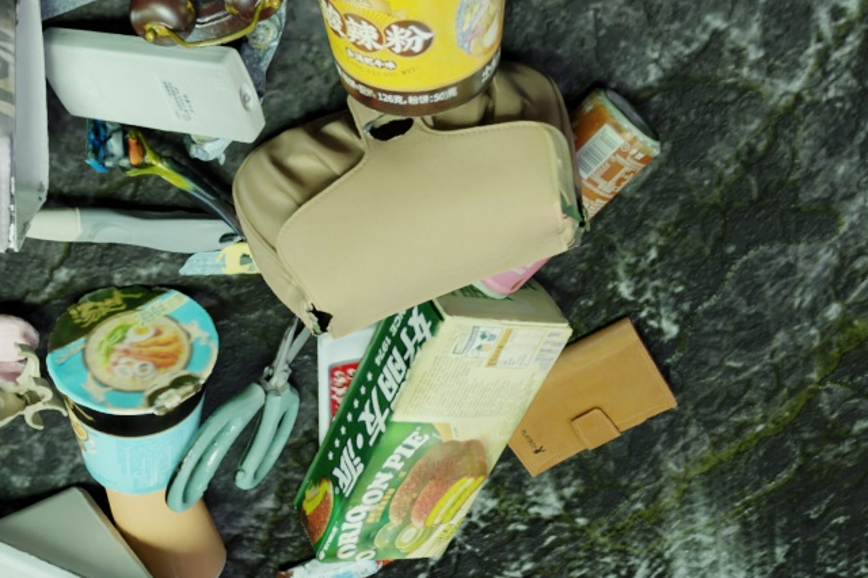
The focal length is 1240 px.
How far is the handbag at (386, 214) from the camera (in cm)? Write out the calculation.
Opposite edges: (251, 252), (572, 131)
True size across the line of sight ≈ 20.0 cm
Apparent size = √((572 - 251)² + (252 - 131)²) = 343 px
Distance = focal length × true size / apparent size = 1240 × 20.0 / 343 = 72.3 cm
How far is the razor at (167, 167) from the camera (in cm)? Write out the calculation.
Opposite edges: (88, 121), (245, 239)
True size across the line of sight ≈ 12.0 cm
Apparent size = √((245 - 88)² + (239 - 121)²) = 196 px
Distance = focal length × true size / apparent size = 1240 × 12.0 / 196 = 75.9 cm
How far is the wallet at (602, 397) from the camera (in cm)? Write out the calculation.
Opposite edges: (508, 444), (657, 366)
True size across the line of sight ≈ 13.1 cm
Apparent size = √((657 - 508)² + (444 - 366)²) = 168 px
Distance = focal length × true size / apparent size = 1240 × 13.1 / 168 = 96.7 cm
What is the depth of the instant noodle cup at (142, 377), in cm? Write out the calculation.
Opposite edges: (131, 285), (131, 494)
True size across the line of sight ≈ 14.1 cm
Apparent size = 494 - 285 = 209 px
Distance = focal length × true size / apparent size = 1240 × 14.1 / 209 = 83.7 cm
